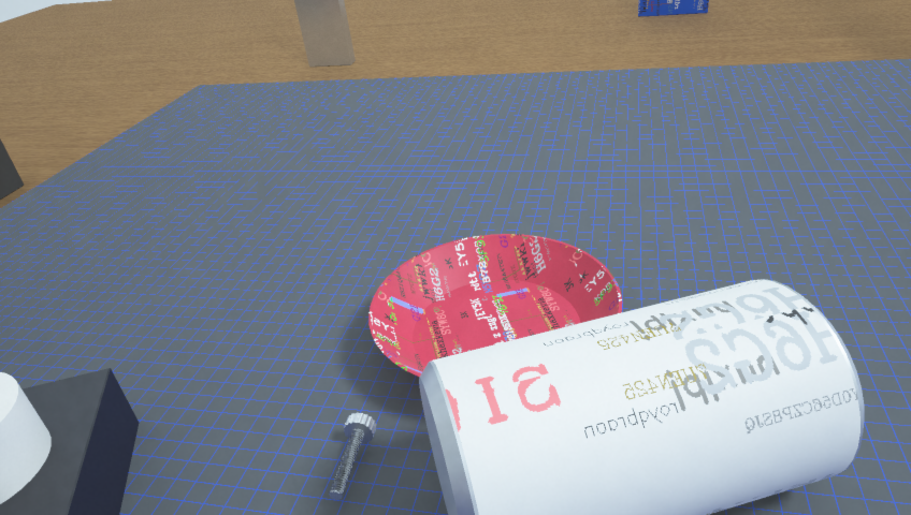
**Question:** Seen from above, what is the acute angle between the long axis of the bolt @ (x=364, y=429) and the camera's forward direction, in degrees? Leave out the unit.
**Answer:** 13

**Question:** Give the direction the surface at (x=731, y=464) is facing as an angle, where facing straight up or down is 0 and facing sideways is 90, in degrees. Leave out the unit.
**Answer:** 73

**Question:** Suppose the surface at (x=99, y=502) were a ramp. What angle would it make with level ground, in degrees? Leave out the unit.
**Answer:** 90

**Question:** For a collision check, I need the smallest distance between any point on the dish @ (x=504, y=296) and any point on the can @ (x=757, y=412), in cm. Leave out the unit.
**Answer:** 0.6

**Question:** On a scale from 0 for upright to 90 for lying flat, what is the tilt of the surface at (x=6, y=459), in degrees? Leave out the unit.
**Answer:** 0

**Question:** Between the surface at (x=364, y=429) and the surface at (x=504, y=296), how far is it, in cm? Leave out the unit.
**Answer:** 10.0

